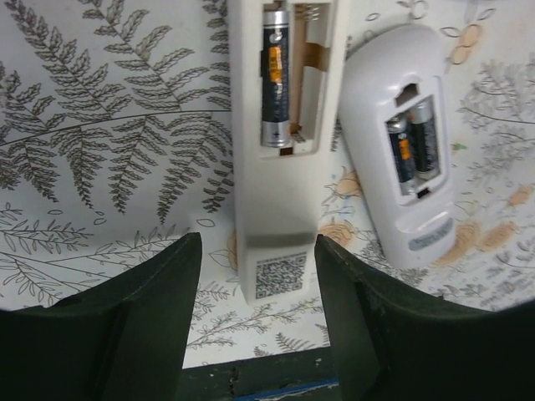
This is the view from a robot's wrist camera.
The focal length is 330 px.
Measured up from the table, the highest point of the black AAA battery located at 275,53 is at 2.2 centimetres.
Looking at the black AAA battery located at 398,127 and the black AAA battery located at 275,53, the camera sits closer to the black AAA battery located at 275,53.
